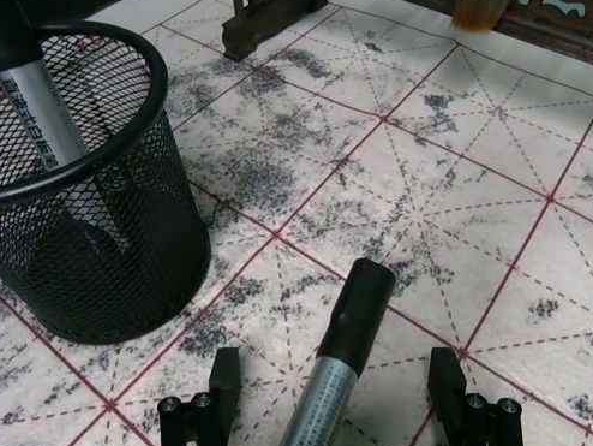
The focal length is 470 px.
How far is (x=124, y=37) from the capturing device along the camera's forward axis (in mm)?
168

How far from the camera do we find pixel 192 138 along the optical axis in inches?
10.68

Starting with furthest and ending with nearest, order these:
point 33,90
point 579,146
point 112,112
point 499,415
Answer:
1. point 579,146
2. point 112,112
3. point 33,90
4. point 499,415

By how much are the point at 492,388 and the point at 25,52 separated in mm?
205

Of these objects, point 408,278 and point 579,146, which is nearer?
point 408,278

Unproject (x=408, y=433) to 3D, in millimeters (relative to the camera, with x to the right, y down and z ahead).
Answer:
(41, 76, 170)

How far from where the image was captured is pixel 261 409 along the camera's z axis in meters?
0.178

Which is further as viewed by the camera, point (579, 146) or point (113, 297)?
point (579, 146)

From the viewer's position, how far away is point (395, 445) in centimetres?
16.8

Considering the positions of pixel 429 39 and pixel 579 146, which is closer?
pixel 579 146

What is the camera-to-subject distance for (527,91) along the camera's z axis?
0.925 feet

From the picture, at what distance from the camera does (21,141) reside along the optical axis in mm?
194

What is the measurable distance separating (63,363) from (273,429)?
8.8 cm

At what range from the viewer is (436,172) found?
245 millimetres

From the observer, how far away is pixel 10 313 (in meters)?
0.206

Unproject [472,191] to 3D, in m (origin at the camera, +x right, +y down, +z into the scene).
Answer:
(0.089, -0.016, 0.236)

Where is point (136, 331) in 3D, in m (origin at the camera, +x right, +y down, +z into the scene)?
(-0.065, 0.044, 0.195)

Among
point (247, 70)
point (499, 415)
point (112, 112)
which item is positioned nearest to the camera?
point (499, 415)

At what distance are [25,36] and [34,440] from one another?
14.2 cm

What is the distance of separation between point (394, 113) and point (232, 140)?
9.6cm

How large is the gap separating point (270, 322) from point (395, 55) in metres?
0.203

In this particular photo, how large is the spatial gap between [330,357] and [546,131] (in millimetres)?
185

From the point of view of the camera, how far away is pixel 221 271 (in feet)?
0.708
